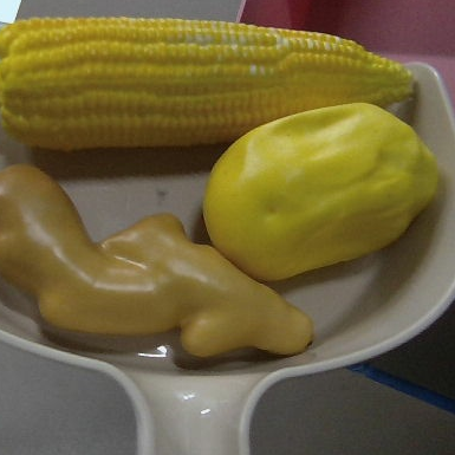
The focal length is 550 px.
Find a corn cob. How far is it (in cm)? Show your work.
Position in the image: (73, 84)
Opposite edges: (193, 20), (193, 143)
Span in the image = 143 - 20 = 123 px
True span ~ 4.6 cm
Depth = focal length * true span / span in the image = 550 * 4.6 / 123 = 20.6 cm
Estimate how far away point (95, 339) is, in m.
0.198
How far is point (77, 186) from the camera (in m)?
0.236
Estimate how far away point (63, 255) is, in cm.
18.7
